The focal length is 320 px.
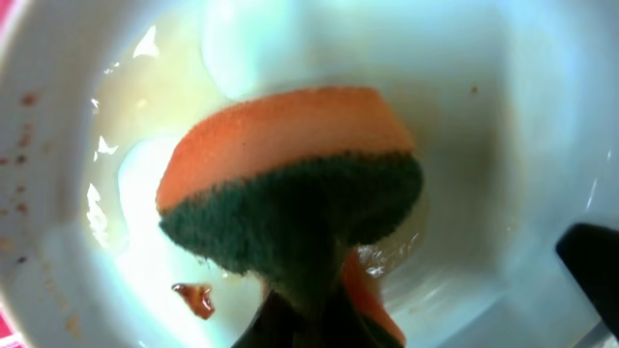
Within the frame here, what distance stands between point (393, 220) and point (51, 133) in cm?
9.5

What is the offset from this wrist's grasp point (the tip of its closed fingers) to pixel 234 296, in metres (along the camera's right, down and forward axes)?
(-0.023, 0.005, 0.004)

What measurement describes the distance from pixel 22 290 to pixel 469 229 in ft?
0.445

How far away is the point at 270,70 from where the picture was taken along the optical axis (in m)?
0.078

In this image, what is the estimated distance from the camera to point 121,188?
0.278 ft

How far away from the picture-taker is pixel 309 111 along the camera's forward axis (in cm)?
8.3

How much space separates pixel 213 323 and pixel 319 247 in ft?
0.162

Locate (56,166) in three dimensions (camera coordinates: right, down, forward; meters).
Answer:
(-0.063, -0.002, 0.077)

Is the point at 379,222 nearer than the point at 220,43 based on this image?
No

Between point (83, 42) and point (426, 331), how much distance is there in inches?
5.62

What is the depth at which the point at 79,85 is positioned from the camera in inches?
2.81

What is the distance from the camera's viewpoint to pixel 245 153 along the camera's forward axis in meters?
0.084

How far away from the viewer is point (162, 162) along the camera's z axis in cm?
8.4

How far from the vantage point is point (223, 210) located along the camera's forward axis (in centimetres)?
8.6

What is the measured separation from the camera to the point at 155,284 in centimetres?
9.6

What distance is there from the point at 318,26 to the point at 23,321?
11.1 cm

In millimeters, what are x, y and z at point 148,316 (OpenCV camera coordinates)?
(-52, 45, 99)

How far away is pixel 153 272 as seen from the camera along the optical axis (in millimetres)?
95

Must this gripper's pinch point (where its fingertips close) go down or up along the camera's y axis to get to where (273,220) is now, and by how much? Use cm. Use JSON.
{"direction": "up", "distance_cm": 2.2}

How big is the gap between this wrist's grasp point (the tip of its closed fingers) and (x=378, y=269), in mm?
28

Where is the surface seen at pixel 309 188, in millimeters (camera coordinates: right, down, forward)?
(0, 4, 85)

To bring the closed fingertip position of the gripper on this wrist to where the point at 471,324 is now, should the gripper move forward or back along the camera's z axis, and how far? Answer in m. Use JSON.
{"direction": "forward", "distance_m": 0.031}

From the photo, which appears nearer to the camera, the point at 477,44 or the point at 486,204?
the point at 477,44

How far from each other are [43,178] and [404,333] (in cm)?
12.8

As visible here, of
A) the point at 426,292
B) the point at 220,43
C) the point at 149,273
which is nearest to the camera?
the point at 220,43

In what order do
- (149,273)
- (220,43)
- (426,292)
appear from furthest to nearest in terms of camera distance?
(426,292) > (149,273) > (220,43)

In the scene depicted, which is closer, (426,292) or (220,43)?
(220,43)
